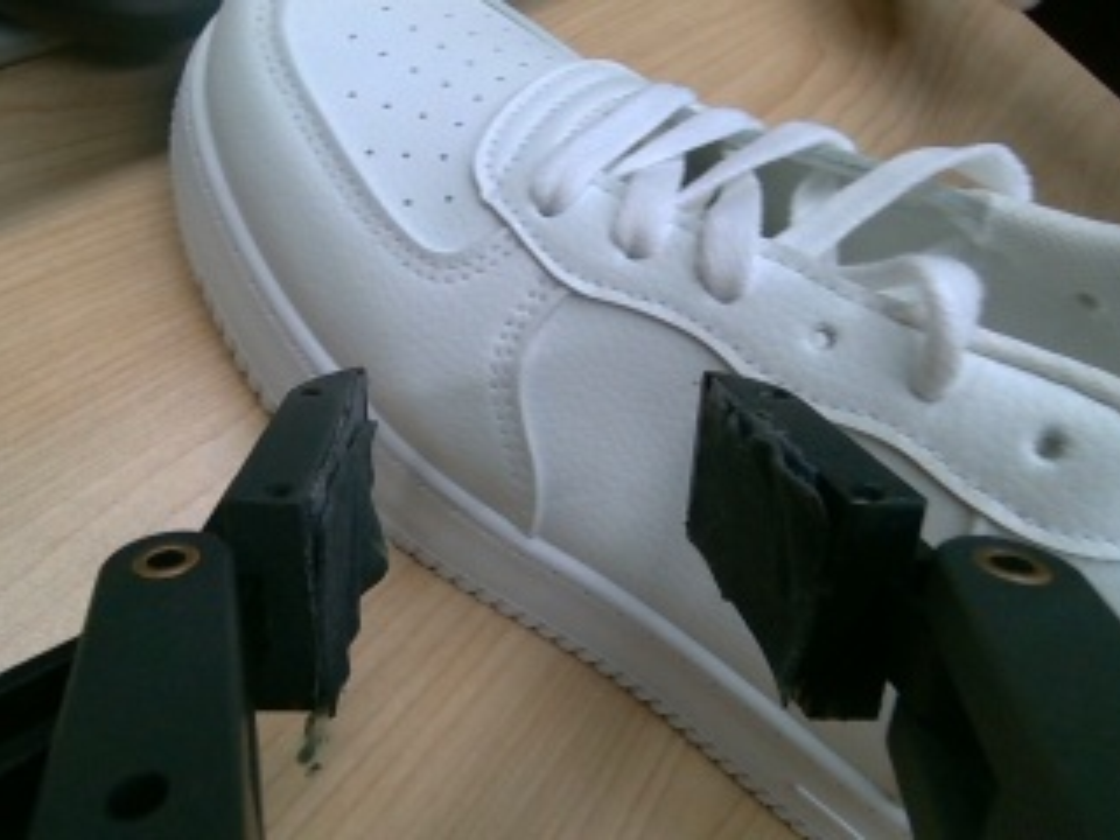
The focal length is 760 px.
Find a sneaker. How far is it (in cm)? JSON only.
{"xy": [488, 222], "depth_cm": 13.3}
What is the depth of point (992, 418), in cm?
10.4
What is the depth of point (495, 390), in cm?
13.3
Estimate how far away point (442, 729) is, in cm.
15.1
